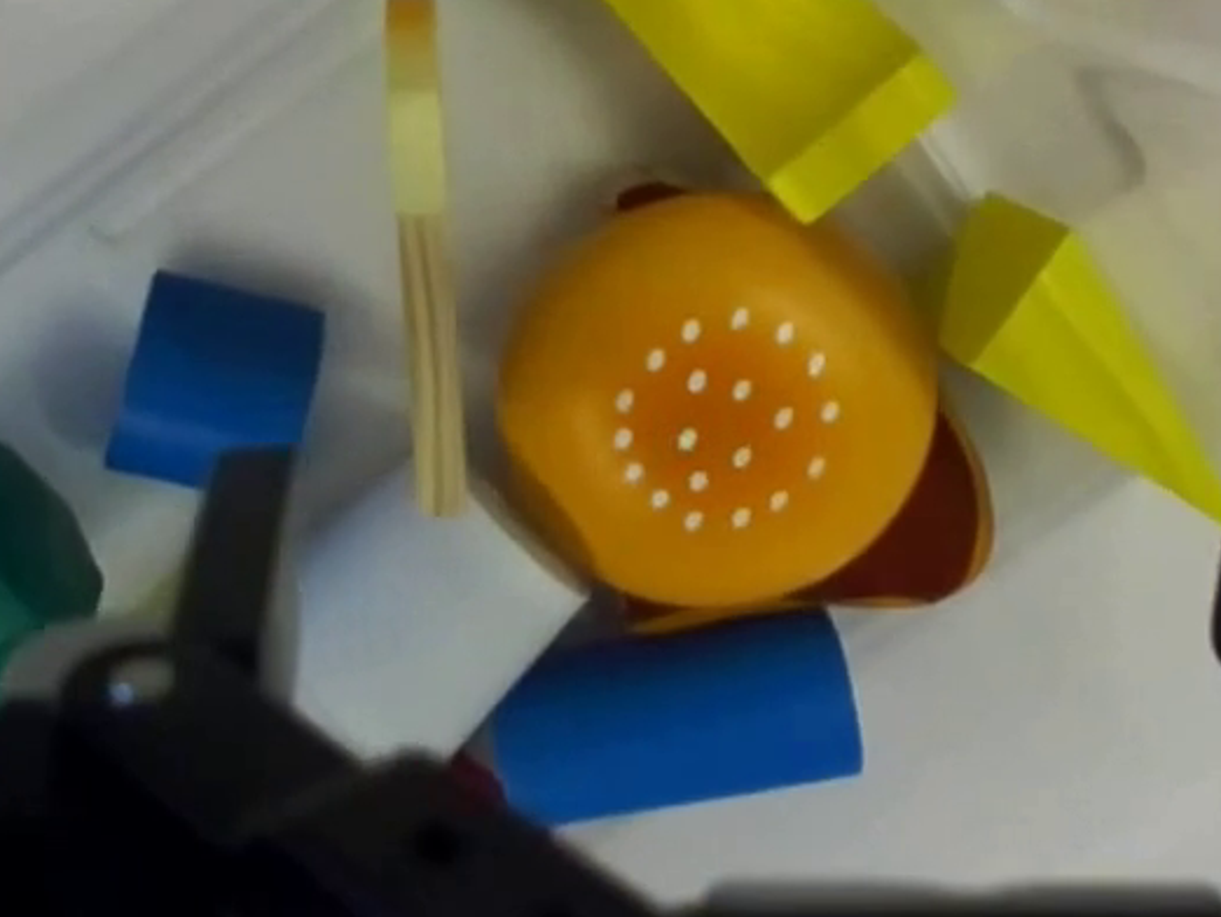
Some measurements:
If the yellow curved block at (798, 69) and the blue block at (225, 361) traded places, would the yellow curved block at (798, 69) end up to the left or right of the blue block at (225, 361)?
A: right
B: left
B: left
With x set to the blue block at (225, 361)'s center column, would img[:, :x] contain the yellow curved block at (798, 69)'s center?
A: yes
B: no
B: no
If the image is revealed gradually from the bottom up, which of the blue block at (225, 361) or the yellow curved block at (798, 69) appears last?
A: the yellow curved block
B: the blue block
A: the yellow curved block
